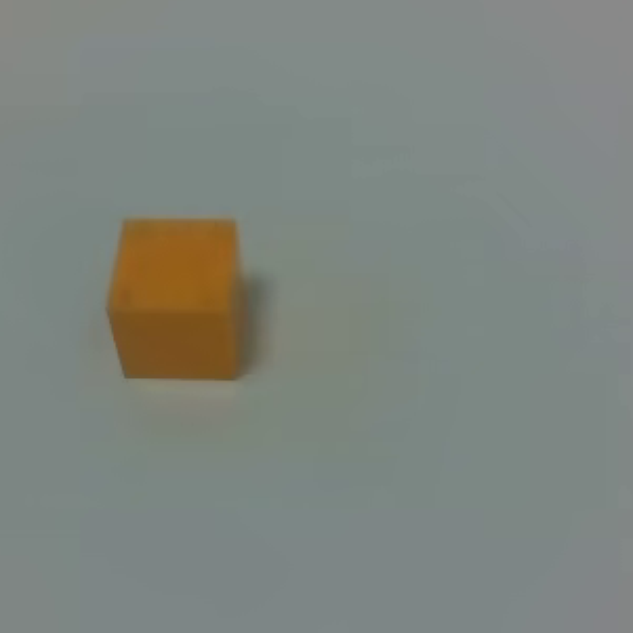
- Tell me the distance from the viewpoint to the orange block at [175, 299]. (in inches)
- About 16.1 in.
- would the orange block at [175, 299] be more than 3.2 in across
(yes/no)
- No
